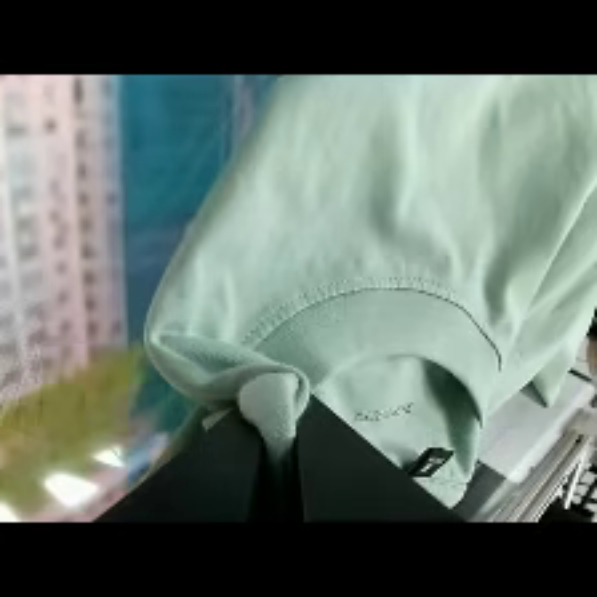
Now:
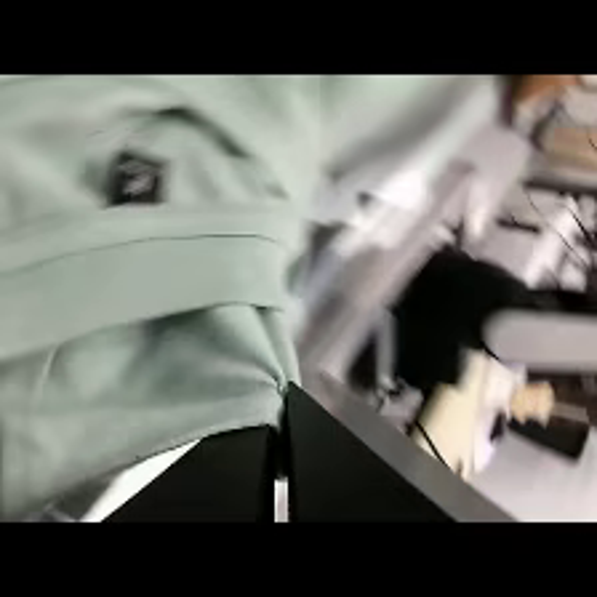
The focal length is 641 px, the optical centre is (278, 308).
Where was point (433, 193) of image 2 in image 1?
[557, 458]
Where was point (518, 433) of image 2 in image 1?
out of view
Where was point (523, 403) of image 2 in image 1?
out of view
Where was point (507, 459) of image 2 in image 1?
out of view
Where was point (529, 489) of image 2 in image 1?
out of view
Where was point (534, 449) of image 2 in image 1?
out of view
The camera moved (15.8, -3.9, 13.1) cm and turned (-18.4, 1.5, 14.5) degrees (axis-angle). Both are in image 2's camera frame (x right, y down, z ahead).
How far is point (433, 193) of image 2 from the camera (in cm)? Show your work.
Same point in image 1: (557, 458)
Lens distortion: small
Without the rotation = (557, 458) rotated by (18.4, -1.5, -14.5) degrees = (538, 180)
Disparity in x = 538 - 433 = 105 px
Pixels from centre = 538 - 278 = 260 px
Depth = (focal length * move right - pixels from centre * move ahead) / disparity = (641 * 15.8 - 260 * 13.1) / 105 = (10127.8 - 3406) / 105 = 6721.8 / 105 = 64.0 cm
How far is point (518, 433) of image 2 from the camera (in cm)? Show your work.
Same point in image 1: out of view, so can't triangulate
Estimated depth ≈ 250.4 cm
